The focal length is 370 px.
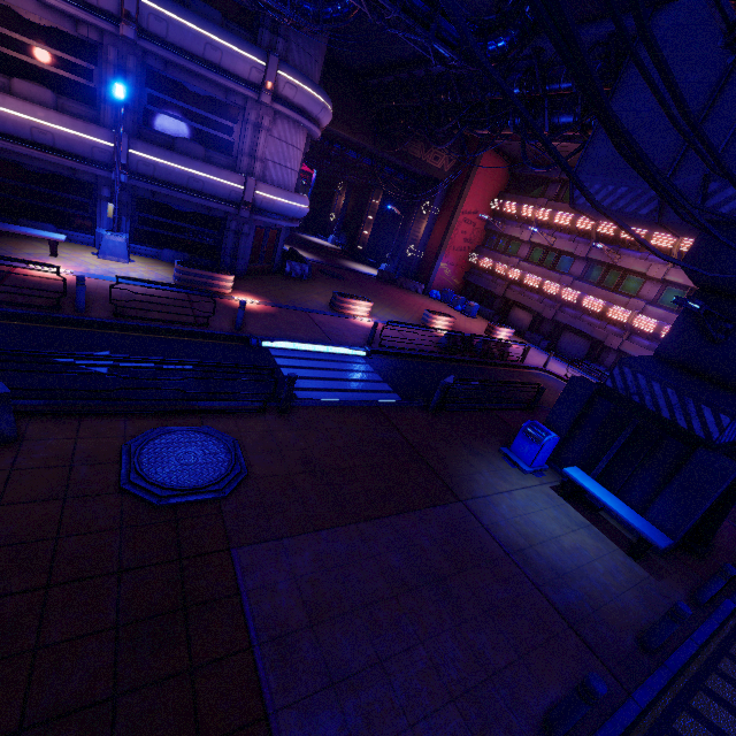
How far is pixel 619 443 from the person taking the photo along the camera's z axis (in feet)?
31.1

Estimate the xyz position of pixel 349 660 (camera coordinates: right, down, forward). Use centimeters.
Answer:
(-24, 369, 464)

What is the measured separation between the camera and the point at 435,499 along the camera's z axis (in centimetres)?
802

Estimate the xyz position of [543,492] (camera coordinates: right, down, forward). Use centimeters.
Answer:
(462, 328, 969)

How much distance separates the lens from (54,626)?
4023 millimetres

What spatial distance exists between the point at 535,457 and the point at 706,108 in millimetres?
9919

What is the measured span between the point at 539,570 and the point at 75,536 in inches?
305

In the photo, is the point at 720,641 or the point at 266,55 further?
the point at 266,55

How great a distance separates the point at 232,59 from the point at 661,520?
20.6 metres

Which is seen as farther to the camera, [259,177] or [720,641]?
[259,177]

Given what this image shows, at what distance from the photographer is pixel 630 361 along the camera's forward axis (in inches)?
394

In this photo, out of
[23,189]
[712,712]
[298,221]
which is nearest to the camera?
[712,712]

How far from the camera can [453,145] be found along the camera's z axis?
3000 cm

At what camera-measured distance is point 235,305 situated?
1501 cm

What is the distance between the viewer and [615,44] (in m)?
11.5

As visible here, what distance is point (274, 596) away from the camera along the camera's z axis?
5066 mm

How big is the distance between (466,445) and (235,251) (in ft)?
48.7

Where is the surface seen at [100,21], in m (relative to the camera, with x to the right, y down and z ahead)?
(-9.06, -11.75, 12.47)

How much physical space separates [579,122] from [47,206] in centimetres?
2094

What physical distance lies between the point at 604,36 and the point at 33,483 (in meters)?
18.7

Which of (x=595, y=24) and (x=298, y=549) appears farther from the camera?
(x=595, y=24)

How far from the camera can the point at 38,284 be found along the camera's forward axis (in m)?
11.1

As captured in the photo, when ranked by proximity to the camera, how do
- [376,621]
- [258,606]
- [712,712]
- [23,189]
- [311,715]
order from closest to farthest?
[311,715], [258,606], [376,621], [712,712], [23,189]
